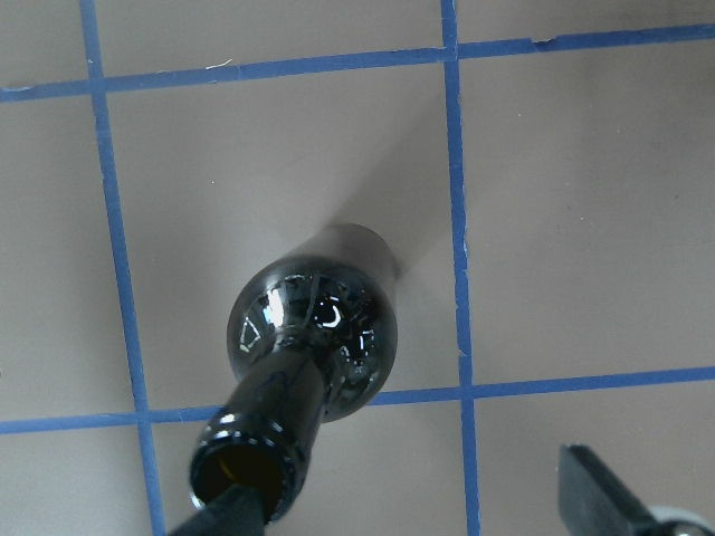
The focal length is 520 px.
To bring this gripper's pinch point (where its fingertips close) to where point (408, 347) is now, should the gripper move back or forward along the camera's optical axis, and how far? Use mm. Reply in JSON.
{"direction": "forward", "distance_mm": 215}

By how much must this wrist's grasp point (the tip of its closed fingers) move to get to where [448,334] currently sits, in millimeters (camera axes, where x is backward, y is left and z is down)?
(-213, -50, -10)

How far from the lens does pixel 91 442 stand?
1.270 feet

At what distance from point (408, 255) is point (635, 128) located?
177mm

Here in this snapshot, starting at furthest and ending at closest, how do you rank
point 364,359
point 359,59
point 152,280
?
1. point 152,280
2. point 359,59
3. point 364,359

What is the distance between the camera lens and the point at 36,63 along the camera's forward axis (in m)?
0.349

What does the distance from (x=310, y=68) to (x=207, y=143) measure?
0.087 m

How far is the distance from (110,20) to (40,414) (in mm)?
288

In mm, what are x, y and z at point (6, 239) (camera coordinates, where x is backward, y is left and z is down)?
(-366, 255, -18)

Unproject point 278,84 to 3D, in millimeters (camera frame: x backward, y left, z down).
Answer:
(-350, 58, -123)

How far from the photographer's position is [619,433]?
0.382m

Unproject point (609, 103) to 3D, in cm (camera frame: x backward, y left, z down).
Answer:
(-35.0, -16.7, -11.0)

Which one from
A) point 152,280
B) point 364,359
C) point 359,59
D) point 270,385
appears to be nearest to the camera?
point 270,385

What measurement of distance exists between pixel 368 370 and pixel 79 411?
290 millimetres

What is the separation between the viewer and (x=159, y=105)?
0.353m

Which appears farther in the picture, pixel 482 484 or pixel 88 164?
pixel 482 484

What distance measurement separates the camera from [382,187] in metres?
0.359

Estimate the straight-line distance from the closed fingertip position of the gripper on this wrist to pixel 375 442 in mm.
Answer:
237

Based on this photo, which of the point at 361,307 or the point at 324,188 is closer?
the point at 361,307

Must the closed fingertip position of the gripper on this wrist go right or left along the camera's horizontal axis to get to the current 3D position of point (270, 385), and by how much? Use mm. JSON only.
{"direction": "left", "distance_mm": 35}

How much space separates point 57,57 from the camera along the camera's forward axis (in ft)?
1.144

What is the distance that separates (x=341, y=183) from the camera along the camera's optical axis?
35.9 centimetres

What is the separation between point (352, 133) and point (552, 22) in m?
0.152

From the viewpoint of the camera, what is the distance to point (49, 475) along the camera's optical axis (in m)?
0.391

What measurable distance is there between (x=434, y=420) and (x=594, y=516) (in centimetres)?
26.4

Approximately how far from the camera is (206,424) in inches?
14.98
